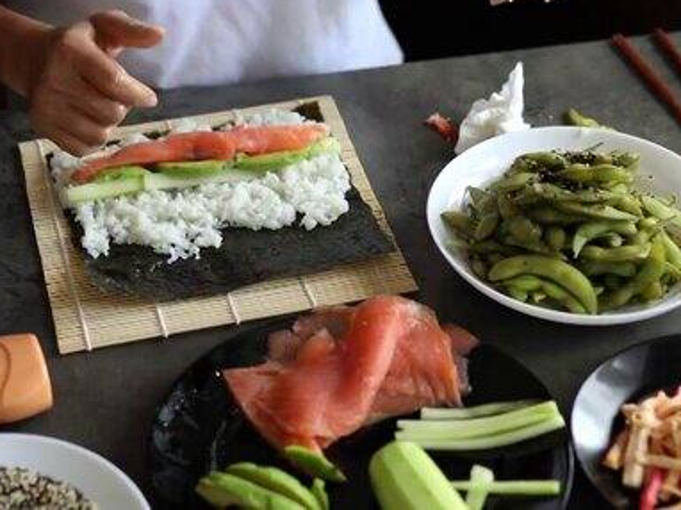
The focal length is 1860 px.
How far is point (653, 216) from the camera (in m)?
1.266
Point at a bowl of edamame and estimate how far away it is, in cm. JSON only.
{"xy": [580, 223], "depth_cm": 124.6}
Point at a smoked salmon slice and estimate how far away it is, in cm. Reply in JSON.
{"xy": [207, 147], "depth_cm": 134.1}
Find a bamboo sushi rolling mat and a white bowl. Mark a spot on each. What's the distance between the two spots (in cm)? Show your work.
Bamboo sushi rolling mat: at (170, 318), depth ≈ 125.1 cm
White bowl: at (648, 177), depth ≈ 134.3 cm
Offset across the image ≈ 35.4 cm
Depth offset = 134.3 - 125.1 = 9.2 cm
Total distance = √(offset across the image² + depth offset²) = √(35.4² + 9.2²) = 36.6 cm
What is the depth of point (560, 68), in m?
1.472
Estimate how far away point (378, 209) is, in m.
1.339
